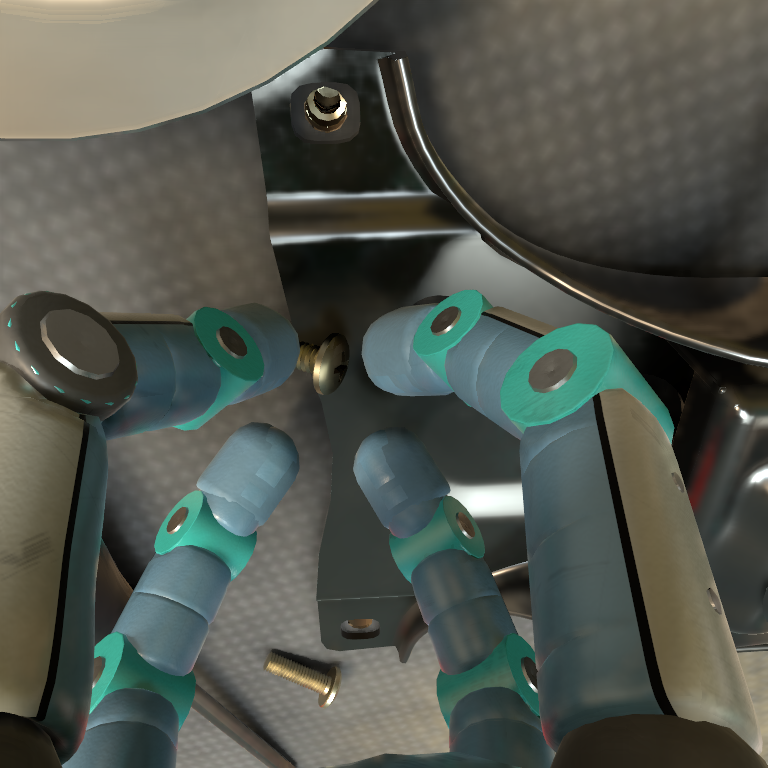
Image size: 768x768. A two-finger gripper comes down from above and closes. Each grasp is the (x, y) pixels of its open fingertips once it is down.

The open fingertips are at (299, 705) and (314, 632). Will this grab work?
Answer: Yes

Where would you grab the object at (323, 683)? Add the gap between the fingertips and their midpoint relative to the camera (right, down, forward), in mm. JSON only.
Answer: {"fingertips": [[293, 701], [321, 638]], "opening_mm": 37, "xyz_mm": [-25, 94, 213]}

